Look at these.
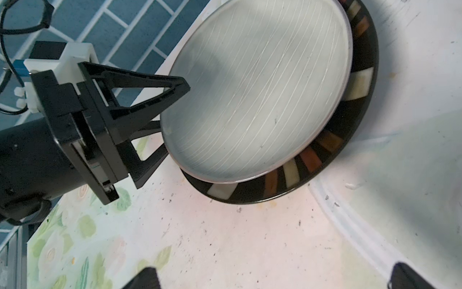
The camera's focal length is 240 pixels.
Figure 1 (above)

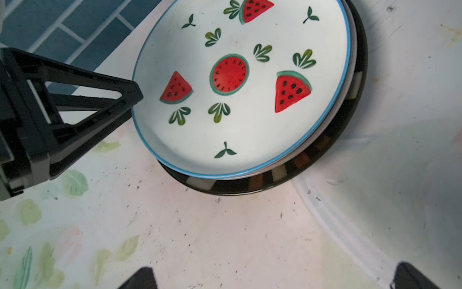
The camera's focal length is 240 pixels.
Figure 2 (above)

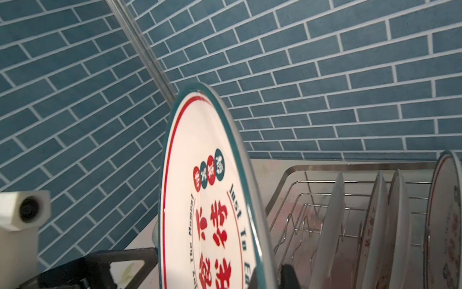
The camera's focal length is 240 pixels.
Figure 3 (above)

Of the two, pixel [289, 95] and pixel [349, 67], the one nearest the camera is pixel [349, 67].
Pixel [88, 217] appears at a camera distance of 76.7 cm.
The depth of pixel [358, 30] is 44.1 cm.
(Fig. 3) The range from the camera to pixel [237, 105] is 77.7 cm.
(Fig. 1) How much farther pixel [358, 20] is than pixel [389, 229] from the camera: 3.5 cm.
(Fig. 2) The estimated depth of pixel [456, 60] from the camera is 17.0 cm.
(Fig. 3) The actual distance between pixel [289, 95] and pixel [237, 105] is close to 20.1 cm.
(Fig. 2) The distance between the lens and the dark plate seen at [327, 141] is 17.5 cm.
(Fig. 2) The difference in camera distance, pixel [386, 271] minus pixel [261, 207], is -5.6 cm.
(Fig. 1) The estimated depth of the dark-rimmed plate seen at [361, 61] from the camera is 17.6 cm.
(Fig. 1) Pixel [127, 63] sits 44.4 cm from the camera.
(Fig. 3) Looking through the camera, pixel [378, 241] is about 24.8 cm away.
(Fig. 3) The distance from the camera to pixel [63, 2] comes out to 73.8 cm.
